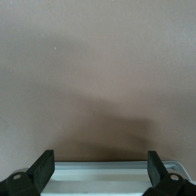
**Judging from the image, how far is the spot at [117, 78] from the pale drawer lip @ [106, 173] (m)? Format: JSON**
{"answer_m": 0.174}

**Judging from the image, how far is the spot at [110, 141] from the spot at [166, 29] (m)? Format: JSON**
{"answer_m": 0.210}

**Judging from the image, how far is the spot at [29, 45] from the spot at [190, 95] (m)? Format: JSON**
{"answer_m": 0.269}

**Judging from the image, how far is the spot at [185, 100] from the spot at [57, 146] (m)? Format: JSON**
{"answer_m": 0.246}

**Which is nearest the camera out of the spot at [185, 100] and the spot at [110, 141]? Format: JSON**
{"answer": "spot at [185, 100]"}

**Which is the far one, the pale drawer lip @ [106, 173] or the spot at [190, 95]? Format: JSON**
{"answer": "pale drawer lip @ [106, 173]"}

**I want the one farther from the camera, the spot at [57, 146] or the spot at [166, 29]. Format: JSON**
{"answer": "spot at [57, 146]"}

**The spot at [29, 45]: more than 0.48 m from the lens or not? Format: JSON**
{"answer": false}

